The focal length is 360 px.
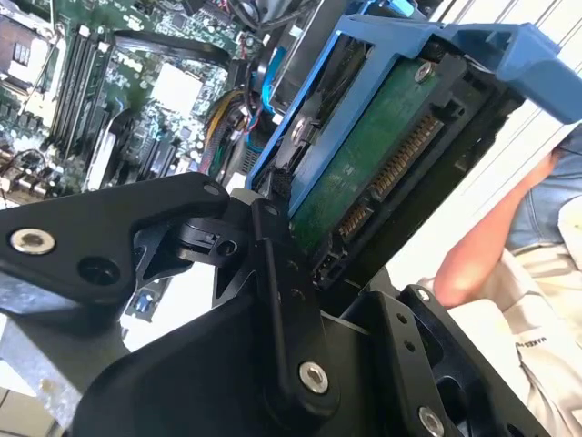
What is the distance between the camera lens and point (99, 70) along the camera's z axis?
381 mm

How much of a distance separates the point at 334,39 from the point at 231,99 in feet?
0.649

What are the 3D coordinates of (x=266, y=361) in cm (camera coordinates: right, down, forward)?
(-0.4, 2.7, 6.6)

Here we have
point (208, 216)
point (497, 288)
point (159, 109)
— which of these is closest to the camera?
point (208, 216)

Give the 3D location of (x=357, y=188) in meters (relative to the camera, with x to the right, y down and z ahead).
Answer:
(0.020, -0.009, 0.105)

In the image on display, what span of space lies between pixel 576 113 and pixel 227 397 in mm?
91

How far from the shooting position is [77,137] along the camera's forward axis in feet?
1.360

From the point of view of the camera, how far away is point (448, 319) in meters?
0.109

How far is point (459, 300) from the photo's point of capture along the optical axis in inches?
26.51

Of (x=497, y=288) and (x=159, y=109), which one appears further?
(x=497, y=288)

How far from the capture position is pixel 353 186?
0.107 m

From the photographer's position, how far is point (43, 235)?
6.4 centimetres

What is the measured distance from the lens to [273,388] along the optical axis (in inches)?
2.42

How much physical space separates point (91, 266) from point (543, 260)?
80.5 cm

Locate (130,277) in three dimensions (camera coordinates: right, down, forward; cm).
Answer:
(-3.0, 1.1, 6.7)

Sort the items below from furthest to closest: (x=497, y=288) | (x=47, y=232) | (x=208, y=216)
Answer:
1. (x=497, y=288)
2. (x=208, y=216)
3. (x=47, y=232)

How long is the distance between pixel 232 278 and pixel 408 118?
69mm

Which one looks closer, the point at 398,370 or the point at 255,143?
the point at 398,370

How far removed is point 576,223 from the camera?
0.701 meters

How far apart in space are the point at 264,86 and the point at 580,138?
662 millimetres

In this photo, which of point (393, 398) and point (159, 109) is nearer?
point (393, 398)

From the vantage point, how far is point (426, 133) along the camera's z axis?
90 millimetres

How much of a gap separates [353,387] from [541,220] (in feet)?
2.596
